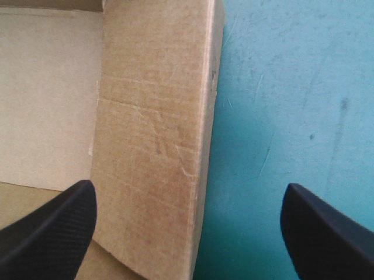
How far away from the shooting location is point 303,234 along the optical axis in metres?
0.102

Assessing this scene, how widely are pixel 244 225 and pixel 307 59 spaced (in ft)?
0.510

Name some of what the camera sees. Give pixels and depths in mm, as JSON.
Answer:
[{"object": "teal-green cover", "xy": [291, 88], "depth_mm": 248}]

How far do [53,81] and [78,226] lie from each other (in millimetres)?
215

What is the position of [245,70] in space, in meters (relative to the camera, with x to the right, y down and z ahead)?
(0.052, -0.049, 0.254)

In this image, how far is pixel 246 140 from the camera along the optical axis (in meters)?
0.257

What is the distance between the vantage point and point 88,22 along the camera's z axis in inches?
10.75

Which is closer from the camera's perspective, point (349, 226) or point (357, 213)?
point (349, 226)

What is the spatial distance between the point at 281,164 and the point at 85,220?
0.618 feet

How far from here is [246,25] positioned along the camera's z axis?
0.824 feet

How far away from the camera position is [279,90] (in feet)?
0.820

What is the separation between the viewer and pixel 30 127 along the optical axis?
0.949ft

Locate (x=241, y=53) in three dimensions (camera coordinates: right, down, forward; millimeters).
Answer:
(48, -64, 254)

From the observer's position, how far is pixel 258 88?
0.253 metres

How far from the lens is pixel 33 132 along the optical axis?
0.949ft

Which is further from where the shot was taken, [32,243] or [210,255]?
[210,255]

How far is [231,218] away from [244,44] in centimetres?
15.7
